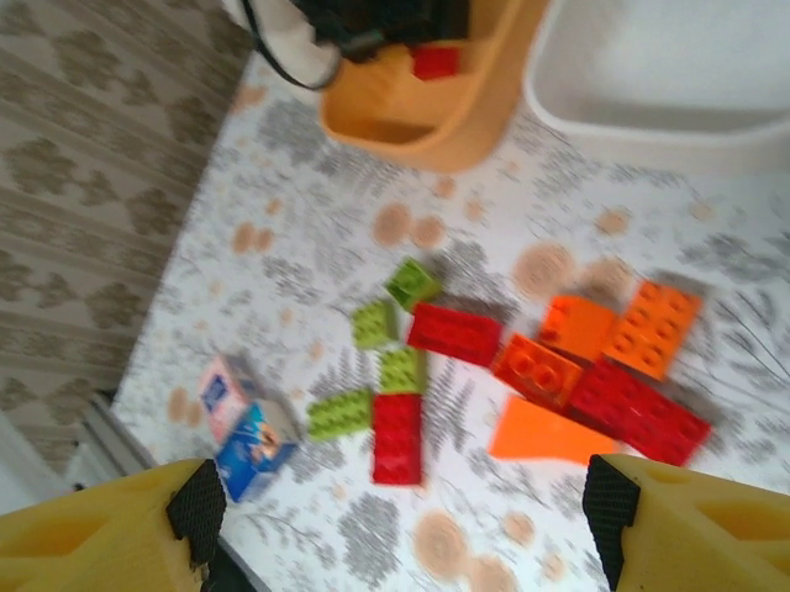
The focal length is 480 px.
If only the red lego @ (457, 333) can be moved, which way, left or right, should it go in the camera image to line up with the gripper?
left
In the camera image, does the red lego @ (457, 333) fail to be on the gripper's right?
no
